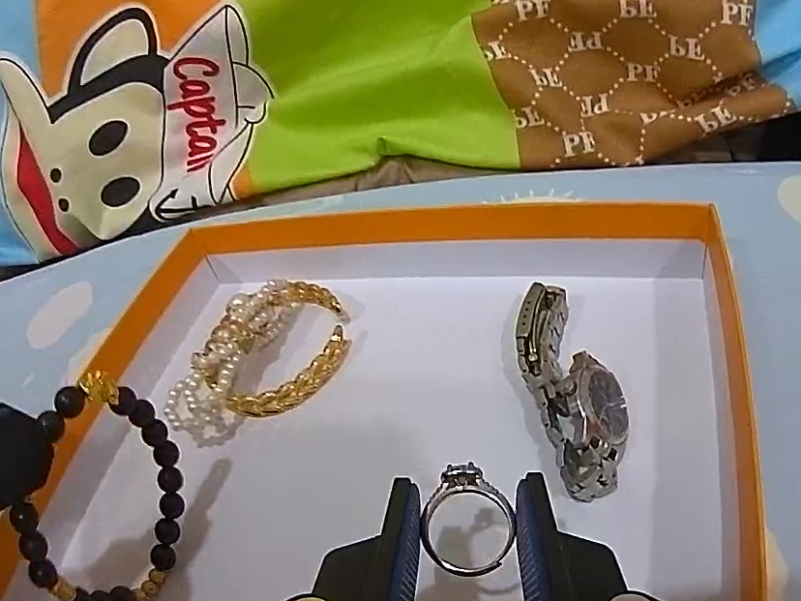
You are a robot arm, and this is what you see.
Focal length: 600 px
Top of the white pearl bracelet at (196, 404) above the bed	19 mm
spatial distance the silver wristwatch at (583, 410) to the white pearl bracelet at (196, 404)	129 mm
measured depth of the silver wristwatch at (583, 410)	152 mm
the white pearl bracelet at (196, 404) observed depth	191 mm
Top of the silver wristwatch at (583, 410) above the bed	17 mm
